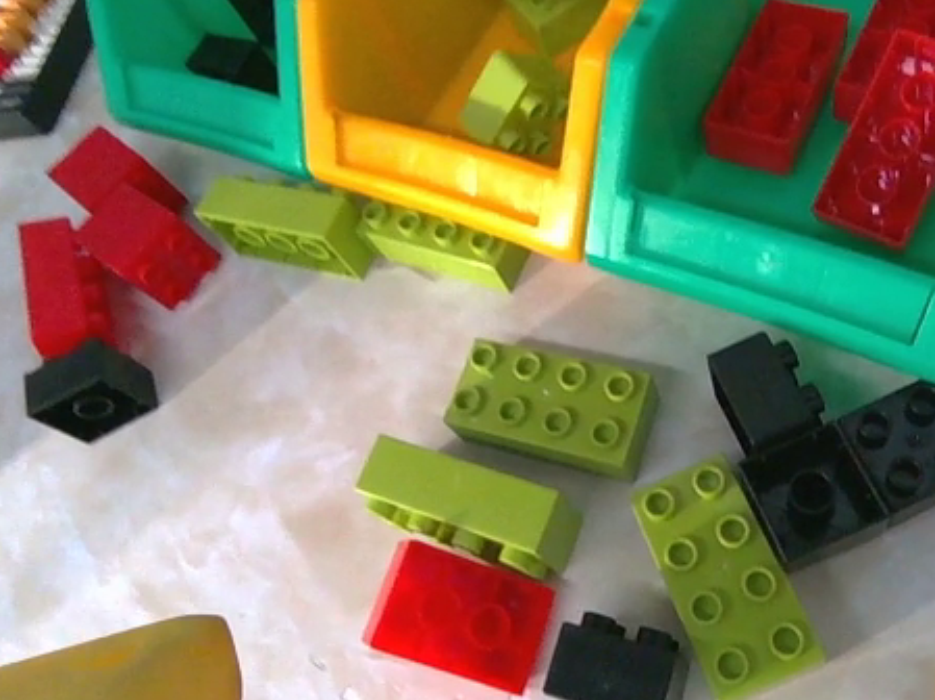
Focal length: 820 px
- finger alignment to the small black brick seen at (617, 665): 0.8 centimeters right; 9.5 centimeters down
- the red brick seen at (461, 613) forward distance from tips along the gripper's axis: 11.2 centimeters
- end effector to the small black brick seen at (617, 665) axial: 8.6 centimeters
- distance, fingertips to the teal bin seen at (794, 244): 17.0 centimeters
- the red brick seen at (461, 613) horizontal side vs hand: left
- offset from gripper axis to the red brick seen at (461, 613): 3.6 centimeters left; 10.1 centimeters down
